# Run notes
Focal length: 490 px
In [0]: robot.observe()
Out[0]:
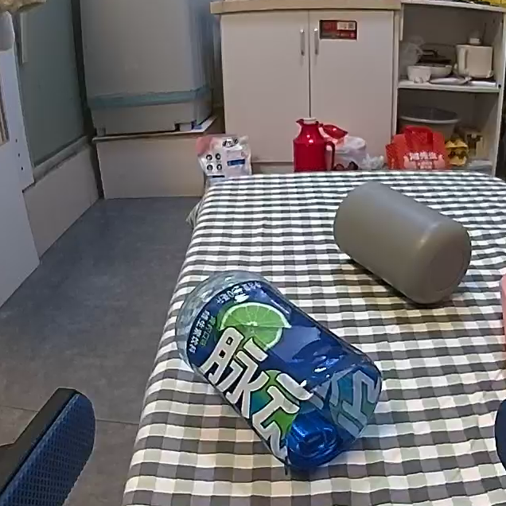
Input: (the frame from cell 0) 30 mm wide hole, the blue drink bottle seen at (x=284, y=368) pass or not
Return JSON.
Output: {"estimate": false}
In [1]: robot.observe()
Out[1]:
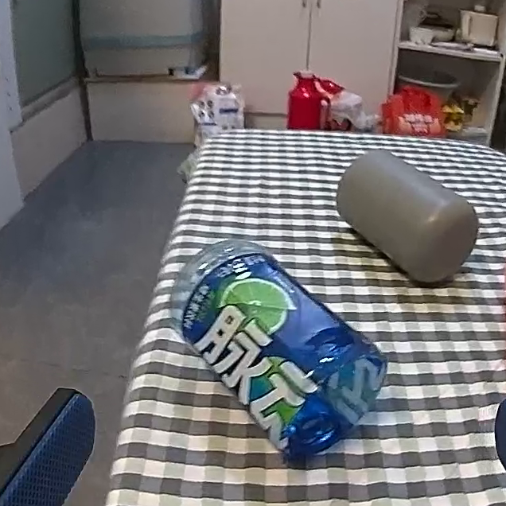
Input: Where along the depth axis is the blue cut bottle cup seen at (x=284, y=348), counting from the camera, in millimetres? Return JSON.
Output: {"estimate_mm": 211}
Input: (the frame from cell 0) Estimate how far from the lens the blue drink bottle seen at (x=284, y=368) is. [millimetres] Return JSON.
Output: {"estimate_mm": 220}
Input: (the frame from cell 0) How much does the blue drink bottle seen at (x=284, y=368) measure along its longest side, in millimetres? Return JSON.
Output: {"estimate_mm": 125}
